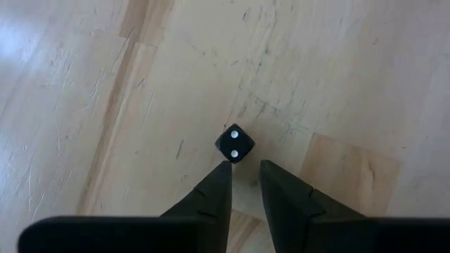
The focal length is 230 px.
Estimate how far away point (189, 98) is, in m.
0.12
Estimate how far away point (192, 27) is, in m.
0.12
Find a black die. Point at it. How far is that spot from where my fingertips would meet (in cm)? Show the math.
Where the fingertips would meet: pixel (248, 168), depth ≈ 11.0 cm
Black die: pixel (235, 143), depth ≈ 10.3 cm
Ahead = object depth - fingertip depth = 10.3 - 11.0 = -0.7 cm
Right of the fingertips ≈ -0.6 cm
Down from the fingertips ≈ -1.3 cm
Straight-line distance = √(ahead² + right² + down²) = √((-0.7)² + (-0.6)² + (-1.3)²) = 1.6 cm
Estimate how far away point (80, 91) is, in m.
0.12
